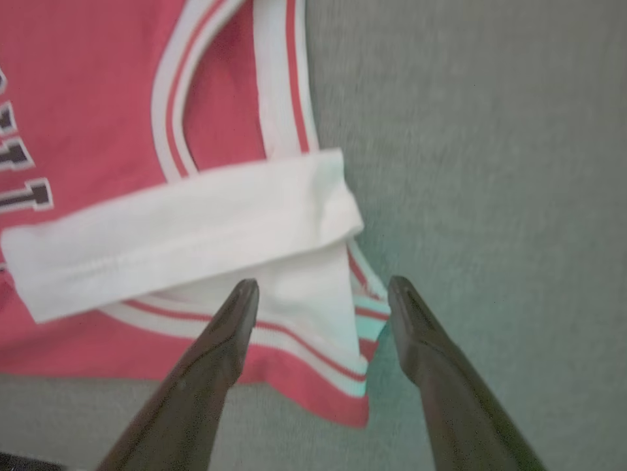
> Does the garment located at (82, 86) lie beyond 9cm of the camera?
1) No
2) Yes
2)
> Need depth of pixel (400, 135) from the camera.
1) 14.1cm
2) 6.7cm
1)
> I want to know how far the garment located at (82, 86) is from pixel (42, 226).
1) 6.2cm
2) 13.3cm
1)
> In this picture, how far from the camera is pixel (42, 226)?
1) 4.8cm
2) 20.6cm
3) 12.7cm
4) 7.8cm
3)
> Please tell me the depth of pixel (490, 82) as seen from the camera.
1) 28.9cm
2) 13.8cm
2)
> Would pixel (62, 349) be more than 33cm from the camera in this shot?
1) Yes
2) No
2)
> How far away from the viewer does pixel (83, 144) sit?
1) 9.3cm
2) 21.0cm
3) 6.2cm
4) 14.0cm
4)
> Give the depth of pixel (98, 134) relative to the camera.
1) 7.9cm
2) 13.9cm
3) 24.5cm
2)
